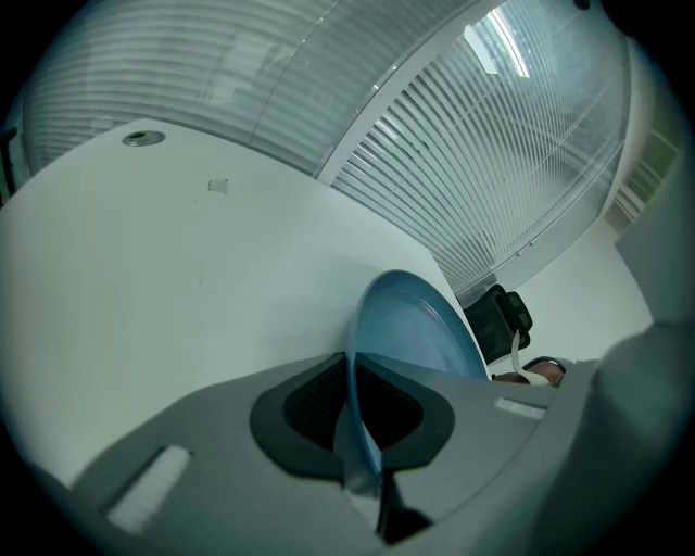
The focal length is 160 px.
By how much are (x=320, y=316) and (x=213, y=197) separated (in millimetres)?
159

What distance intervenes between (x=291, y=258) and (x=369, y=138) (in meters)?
0.306

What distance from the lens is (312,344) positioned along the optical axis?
118 millimetres

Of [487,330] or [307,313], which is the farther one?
[487,330]

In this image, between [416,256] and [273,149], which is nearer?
[273,149]

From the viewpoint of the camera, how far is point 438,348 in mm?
193

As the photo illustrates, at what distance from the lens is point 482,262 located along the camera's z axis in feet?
2.443

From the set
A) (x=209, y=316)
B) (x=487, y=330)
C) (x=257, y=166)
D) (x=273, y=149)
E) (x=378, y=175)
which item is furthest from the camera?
(x=487, y=330)

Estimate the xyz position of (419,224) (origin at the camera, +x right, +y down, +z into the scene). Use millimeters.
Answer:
(228, -161, 477)

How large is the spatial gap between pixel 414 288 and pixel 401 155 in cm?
30.4

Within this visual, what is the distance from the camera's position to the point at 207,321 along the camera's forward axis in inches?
3.16

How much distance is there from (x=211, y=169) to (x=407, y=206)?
43.9 centimetres

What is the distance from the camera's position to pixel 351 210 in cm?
30.1

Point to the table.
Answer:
(163,272)

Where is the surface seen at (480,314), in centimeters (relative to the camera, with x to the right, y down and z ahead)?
(99.0, 29.0, 100.1)

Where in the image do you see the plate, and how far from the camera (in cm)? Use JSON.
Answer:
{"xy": [418, 332], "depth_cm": 18.4}

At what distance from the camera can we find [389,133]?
0.266m

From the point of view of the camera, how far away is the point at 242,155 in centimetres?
19.6

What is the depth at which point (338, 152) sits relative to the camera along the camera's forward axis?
266 millimetres
